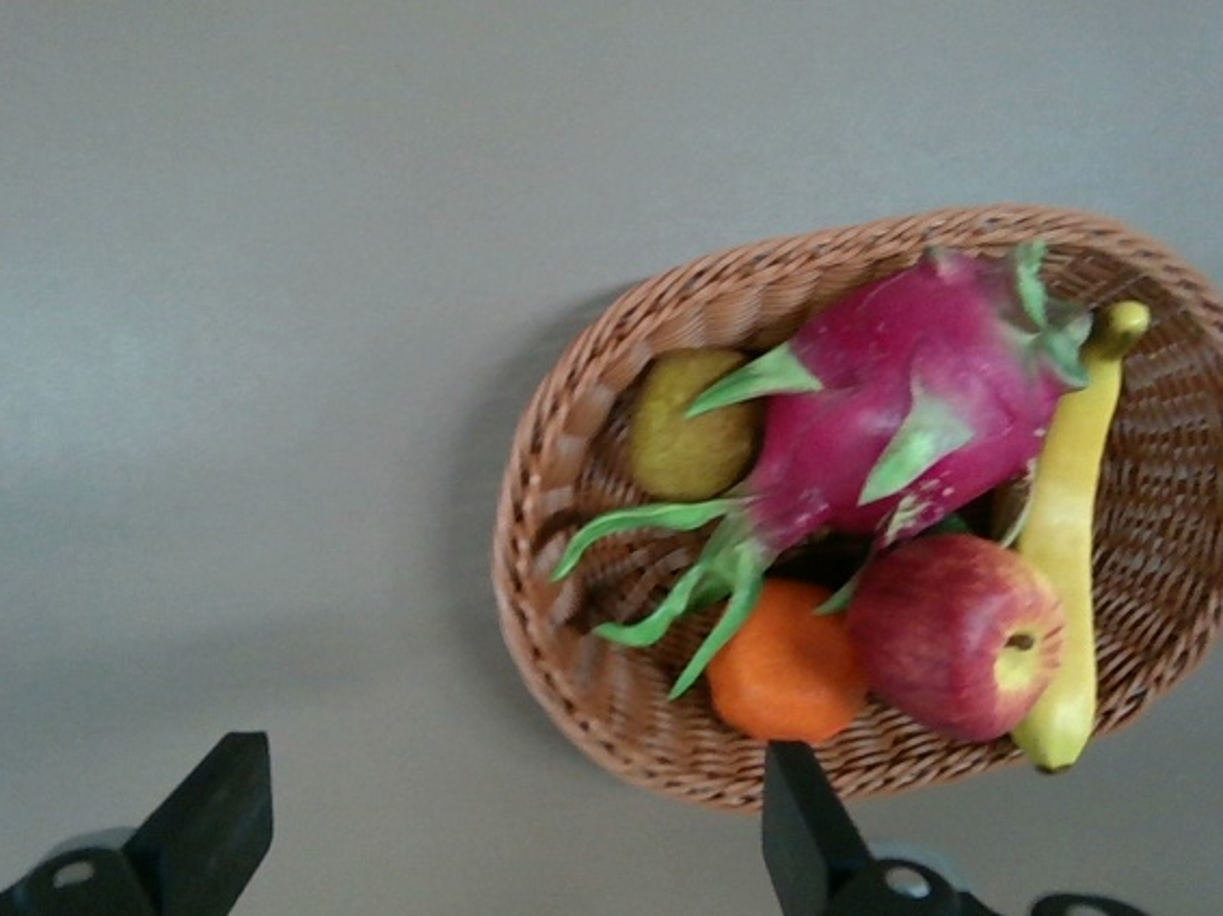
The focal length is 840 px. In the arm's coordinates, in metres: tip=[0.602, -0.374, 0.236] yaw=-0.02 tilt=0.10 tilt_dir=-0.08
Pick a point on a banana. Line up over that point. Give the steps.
Banana: at (1055, 536)
Where the gripper would land: (500, 588)
Gap right in the picture ~ 0.245 m
Gap up in the picture ~ 0.011 m
Picture right, in the arm's axes = (cos(yaw), sin(yaw)) = (cos(-0.02), sin(-0.02)) = (1.000, -0.020)
Picture up, in the arm's axes = (-sin(yaw), cos(yaw)) = (0.020, 1.000)
Move = gap right * picture right + gap up * picture up = 0.245 * (1.000, -0.020) + 0.011 * (0.020, 1.000) = (0.245, 0.006) m
New position = tip + move = (0.602, -0.374) + (0.245, 0.006) = (0.847, -0.368) m
Length of the move = sqrt(0.245**2 + 0.006**2) = 0.245 m
Already lined up (within 0.02 m)? 0.245 >= 0.02, so no
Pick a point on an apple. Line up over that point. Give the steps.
Apple: at (956, 623)
Where the gripper would land: (500, 588)
Gap right in the picture ~ 0.152 m
Gap up in the picture ~ -0.002 m
Picture right, in the arm's axes = (cos(yaw), sin(yaw)) = (cos(-0.02), sin(-0.02)) = (1.000, -0.020)
Picture up, in the arm's axes = (-sin(yaw), cos(yaw)) = (0.020, 1.000)
Move = gap right * picture right + gap up * picture up = 0.152 * (1.000, -0.020) + (-0.002) * (0.020, 1.000) = (0.152, -0.005) m
New position = tip + move = (0.602, -0.374) + (0.152, -0.005) = (0.754, -0.379) m
Length of the move = sqrt(0.152**2 + (-0.005)**2) = 0.152 m
Already lined up (within 0.02 m)? 0.152 >= 0.02, so no
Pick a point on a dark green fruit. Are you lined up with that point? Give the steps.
Dark green fruit: at (686, 461)
Where the gripper would land: (500, 588)
Gap right in the picture ~ 0.076 m
Gap up in the picture ~ 0.049 m
Picture right, in the arm's axes = (cos(yaw), sin(yaw)) = (cos(-0.02), sin(-0.02)) = (1.000, -0.020)
Picture up, in the arm's axes = (-sin(yaw), cos(yaw)) = (0.020, 1.000)
Move = gap right * picture right + gap up * picture up = 0.076 * (1.000, -0.020) + 0.049 * (0.020, 1.000) = (0.077, 0.047) m
New position = tip + move = (0.602, -0.374) + (0.077, 0.047) = (0.679, -0.327) m
Length of the move = sqrt(0.077**2 + 0.047**2) = 0.090 m
Lined up (within 0.02 m)? 0.090 >= 0.02, so no
